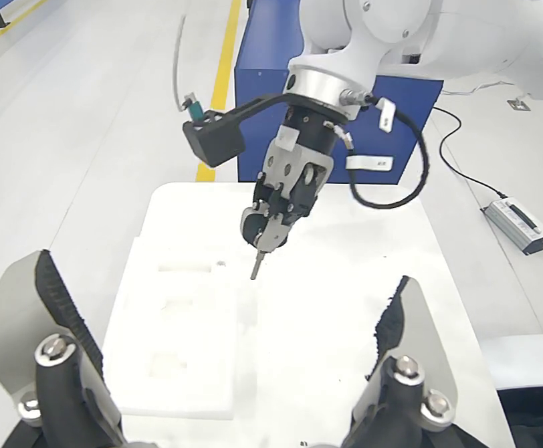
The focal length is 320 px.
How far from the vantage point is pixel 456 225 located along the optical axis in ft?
5.098

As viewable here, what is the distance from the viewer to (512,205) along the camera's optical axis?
1.555 m

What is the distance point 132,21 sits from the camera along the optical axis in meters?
3.155

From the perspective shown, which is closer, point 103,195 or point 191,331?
point 191,331

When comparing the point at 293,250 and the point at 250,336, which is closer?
the point at 250,336

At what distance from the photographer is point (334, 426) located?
0.422 metres

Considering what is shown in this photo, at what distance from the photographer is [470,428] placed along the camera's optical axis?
431mm

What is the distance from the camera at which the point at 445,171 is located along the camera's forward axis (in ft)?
5.958

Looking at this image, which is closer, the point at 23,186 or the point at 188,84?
the point at 23,186

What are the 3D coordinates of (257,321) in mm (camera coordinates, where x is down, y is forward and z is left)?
(164, 524, 22)

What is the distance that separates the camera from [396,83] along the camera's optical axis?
673mm

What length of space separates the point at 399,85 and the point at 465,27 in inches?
15.31

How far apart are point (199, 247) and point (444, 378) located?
522 mm

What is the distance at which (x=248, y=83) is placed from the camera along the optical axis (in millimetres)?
680

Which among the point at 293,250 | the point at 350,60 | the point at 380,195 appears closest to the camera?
the point at 350,60

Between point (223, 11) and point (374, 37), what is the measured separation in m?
3.656

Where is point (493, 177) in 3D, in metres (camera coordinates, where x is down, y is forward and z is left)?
(-0.240, 1.799, -1.157)

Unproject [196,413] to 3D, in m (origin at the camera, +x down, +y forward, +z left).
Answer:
(0.251, 0.390, 0.097)

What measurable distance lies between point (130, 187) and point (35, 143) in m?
0.804

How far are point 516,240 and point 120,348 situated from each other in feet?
5.460

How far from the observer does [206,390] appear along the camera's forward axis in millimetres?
407

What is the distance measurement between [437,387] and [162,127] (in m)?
2.116

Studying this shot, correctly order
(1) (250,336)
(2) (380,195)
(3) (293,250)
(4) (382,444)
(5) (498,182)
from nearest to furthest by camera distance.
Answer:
(4) (382,444)
(1) (250,336)
(3) (293,250)
(2) (380,195)
(5) (498,182)
